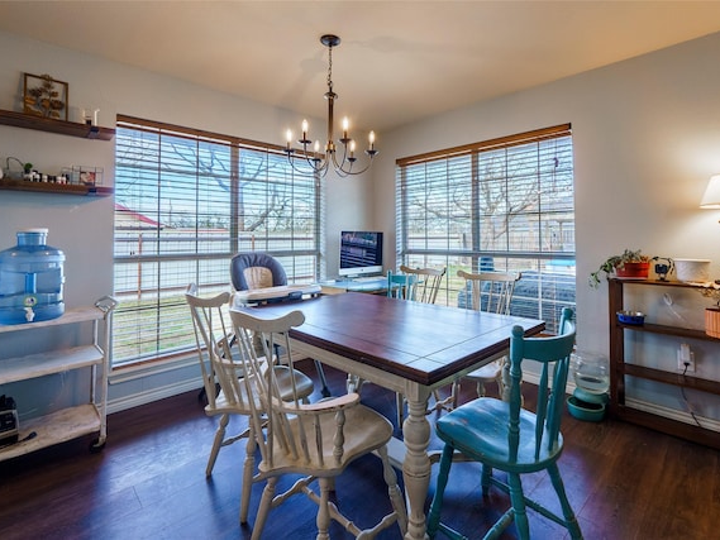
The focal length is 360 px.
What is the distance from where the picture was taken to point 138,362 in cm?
290

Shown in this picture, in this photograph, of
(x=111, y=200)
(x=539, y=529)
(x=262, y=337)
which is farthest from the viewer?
(x=111, y=200)

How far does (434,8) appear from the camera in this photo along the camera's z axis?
2.05 meters

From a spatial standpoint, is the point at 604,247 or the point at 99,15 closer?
the point at 99,15

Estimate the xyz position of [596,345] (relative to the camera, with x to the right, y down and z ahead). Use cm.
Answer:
(189, 60, 279)

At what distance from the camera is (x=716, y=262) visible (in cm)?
225

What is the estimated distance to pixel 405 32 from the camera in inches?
90.4

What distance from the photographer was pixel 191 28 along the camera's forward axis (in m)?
2.32

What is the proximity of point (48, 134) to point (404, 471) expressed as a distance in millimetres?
3010

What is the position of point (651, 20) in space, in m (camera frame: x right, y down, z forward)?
(1.77, -1.51, 2.12)

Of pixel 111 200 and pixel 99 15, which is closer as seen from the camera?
pixel 99 15

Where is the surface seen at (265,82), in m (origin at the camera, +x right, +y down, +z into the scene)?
(-0.79, -1.58, 3.06)

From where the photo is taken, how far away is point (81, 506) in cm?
179

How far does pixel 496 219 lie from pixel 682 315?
1577 millimetres

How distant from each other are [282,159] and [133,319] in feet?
6.45

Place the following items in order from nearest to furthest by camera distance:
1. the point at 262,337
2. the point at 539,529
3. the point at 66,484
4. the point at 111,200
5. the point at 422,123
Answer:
the point at 262,337 → the point at 539,529 → the point at 66,484 → the point at 111,200 → the point at 422,123

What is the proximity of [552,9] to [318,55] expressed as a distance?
4.98ft

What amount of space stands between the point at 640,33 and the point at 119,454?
418 cm

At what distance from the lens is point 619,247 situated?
265 cm

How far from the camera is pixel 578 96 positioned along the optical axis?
9.24ft

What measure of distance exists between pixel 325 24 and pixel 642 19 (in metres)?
1.92

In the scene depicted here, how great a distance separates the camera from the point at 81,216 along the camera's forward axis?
103 inches
